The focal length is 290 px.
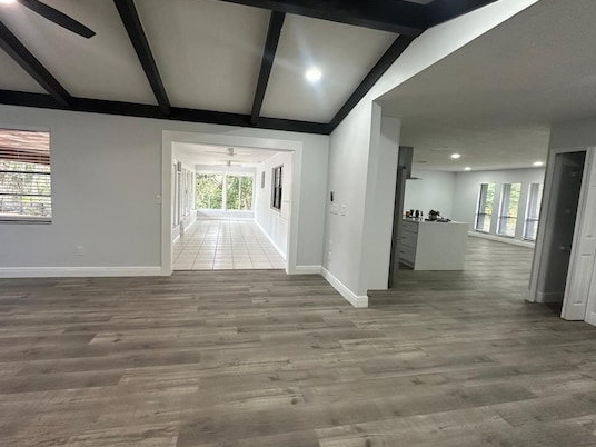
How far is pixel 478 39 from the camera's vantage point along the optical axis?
81.4 inches

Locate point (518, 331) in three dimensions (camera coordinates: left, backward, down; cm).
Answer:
(-241, -330, 118)

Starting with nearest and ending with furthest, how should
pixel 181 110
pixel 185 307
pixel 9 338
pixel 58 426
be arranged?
1. pixel 58 426
2. pixel 9 338
3. pixel 185 307
4. pixel 181 110

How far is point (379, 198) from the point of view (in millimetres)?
4197

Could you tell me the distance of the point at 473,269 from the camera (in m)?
6.09

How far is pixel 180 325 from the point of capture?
2.98m

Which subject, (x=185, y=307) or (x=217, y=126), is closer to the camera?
(x=185, y=307)

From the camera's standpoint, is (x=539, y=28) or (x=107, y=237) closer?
(x=539, y=28)

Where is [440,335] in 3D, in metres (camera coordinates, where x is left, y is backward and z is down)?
(-1.48, -3.10, 1.16)

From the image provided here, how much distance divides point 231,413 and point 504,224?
37.6 ft

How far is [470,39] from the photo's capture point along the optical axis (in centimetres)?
209

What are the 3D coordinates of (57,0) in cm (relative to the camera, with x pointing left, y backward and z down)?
(216, -243, -200)

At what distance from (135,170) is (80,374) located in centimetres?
307

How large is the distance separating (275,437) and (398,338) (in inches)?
67.2

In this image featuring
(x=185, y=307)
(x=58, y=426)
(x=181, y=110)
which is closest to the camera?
(x=58, y=426)

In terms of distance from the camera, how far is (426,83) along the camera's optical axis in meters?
2.84

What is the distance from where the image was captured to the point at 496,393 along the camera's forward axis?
2237 mm

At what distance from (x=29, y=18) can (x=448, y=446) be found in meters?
4.80

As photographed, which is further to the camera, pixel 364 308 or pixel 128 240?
pixel 128 240

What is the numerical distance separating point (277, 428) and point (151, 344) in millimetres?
1468

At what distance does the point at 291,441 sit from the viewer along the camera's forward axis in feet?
5.55

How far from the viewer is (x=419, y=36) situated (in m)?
2.63

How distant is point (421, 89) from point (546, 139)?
3.67m
